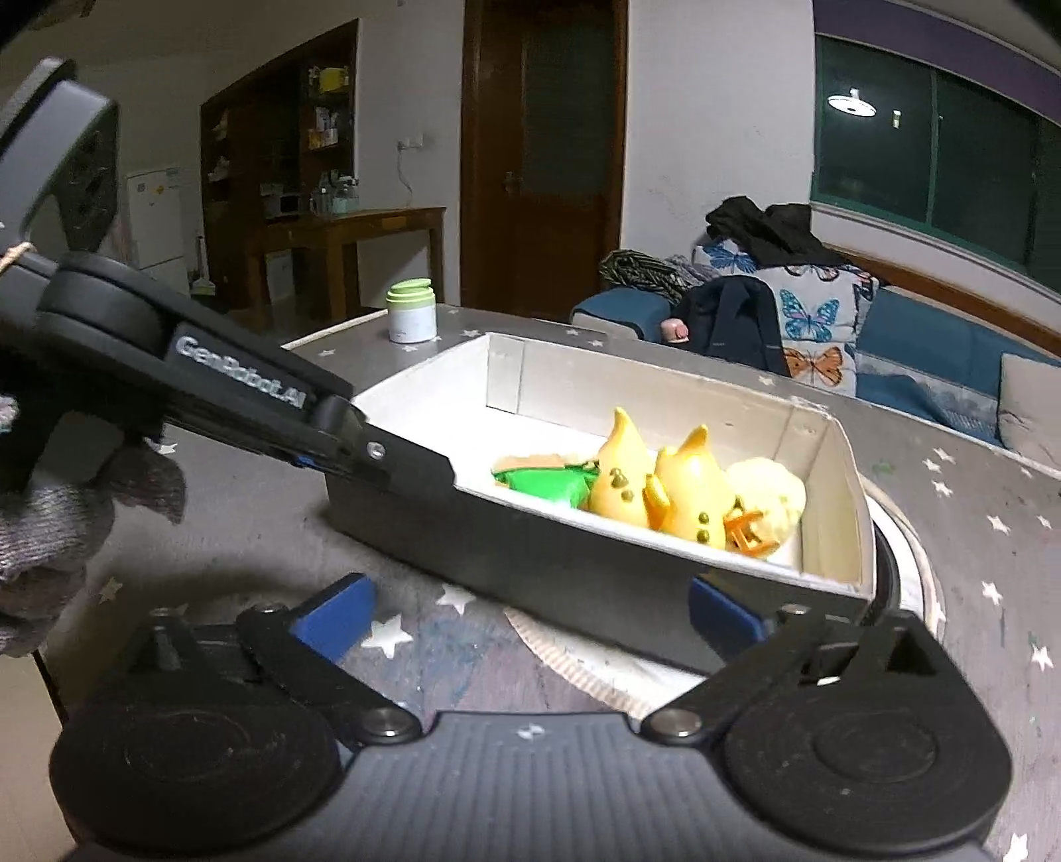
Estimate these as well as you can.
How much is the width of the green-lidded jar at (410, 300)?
about 0.062 meters
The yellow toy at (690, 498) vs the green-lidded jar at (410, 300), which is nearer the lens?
the yellow toy
